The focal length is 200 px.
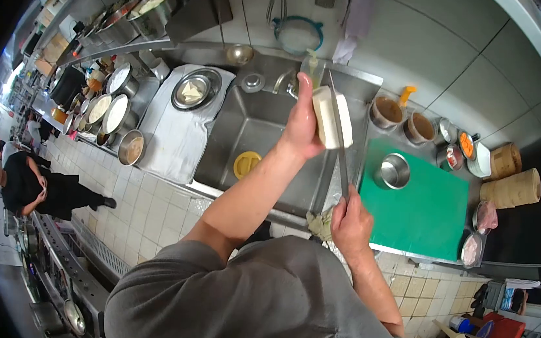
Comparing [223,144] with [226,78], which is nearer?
[226,78]

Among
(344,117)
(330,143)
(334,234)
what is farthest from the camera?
(334,234)

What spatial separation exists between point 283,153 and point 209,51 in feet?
3.07

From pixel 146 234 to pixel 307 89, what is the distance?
2.18 m

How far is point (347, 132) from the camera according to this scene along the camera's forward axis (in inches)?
10.29

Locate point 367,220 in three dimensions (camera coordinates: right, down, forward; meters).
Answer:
(0.180, 0.096, 0.336)

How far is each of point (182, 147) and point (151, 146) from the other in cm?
19.6

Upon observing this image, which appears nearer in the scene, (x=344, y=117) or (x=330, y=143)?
(x=344, y=117)

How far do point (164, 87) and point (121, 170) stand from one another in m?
1.83

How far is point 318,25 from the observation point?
0.54 metres

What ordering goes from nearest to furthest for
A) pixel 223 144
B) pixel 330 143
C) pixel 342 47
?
pixel 330 143 → pixel 342 47 → pixel 223 144

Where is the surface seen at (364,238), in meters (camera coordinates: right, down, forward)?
(0.181, 0.136, 0.344)

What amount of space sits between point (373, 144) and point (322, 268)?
22.96 inches

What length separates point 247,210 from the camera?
0.35 metres

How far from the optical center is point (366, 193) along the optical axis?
0.65 metres

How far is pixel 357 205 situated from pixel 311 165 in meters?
0.73

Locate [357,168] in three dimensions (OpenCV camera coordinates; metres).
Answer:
(0.329, -0.005, 0.713)

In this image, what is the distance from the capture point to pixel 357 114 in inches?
31.02

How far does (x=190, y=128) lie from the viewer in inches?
32.48

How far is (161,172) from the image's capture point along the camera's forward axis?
0.79m

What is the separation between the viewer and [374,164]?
0.69m

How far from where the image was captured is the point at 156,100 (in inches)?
35.38

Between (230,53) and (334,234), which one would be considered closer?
(334,234)
